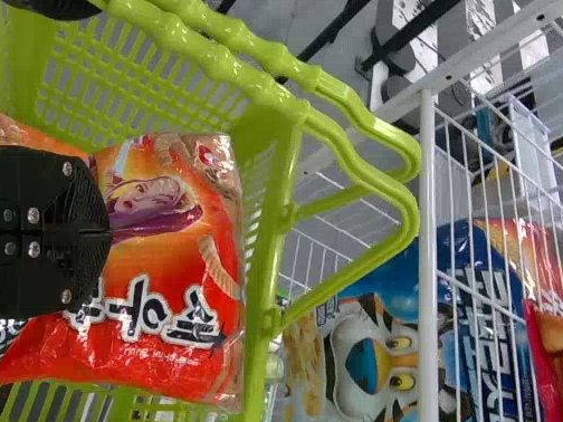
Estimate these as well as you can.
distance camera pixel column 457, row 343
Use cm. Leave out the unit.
41.5
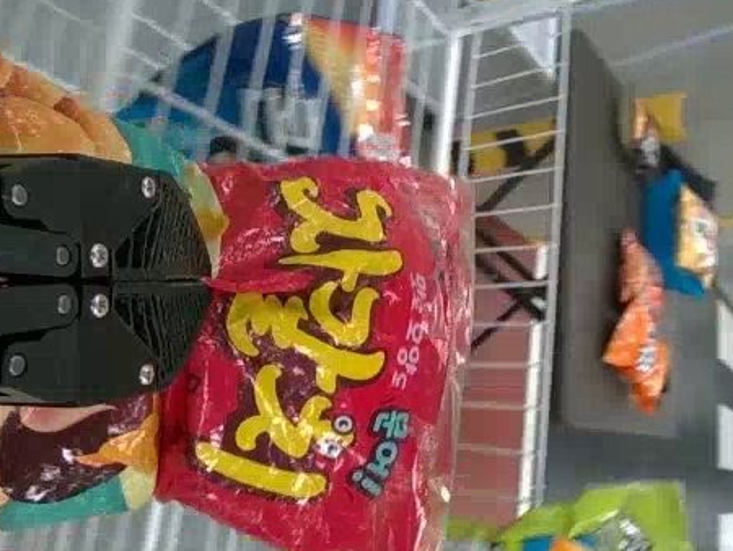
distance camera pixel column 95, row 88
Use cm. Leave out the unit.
28.0
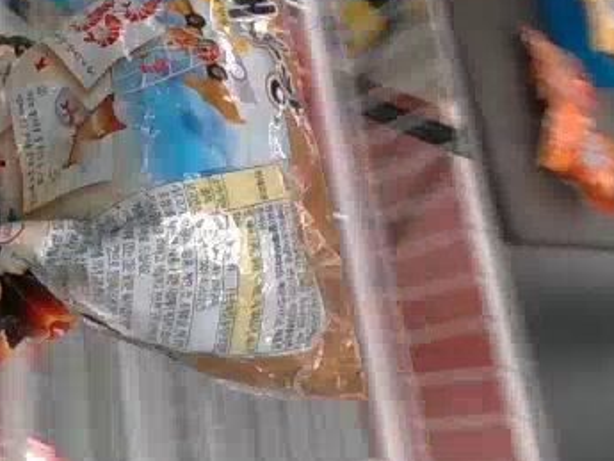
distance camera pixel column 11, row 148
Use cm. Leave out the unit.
17.9
